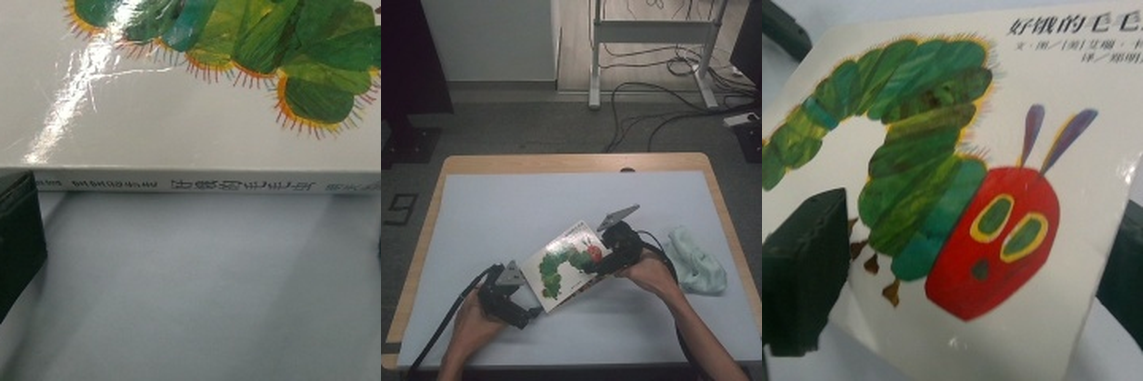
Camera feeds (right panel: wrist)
how much farther the point at (842, 72) is than the book near (970, 197) (cm): 8.0
the point at (1102, 133) z distance from camera (cm): 8.1
farther object (the point at (929, 24) | the point at (773, 108)): point at (773, 108)
